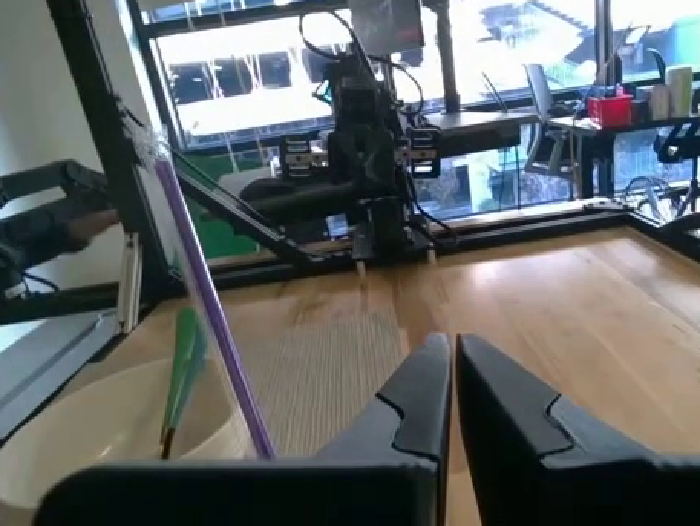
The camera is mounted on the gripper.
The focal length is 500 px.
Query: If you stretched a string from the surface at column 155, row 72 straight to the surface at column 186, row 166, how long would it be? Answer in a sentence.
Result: I'd say 3.14 m.
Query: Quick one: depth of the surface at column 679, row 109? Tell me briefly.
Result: Maybe 2.17 m.
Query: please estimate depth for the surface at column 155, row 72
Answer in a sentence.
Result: That's 3.55 m.
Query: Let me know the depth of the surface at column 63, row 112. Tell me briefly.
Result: About 3.31 m.
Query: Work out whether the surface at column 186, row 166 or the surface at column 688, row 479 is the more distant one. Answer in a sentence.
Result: The surface at column 186, row 166 lies farther out.
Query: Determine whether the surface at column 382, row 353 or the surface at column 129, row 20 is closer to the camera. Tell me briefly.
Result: Closer: the surface at column 382, row 353
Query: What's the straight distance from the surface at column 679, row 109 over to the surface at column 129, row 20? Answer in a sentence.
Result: They're about 3.33 m apart.
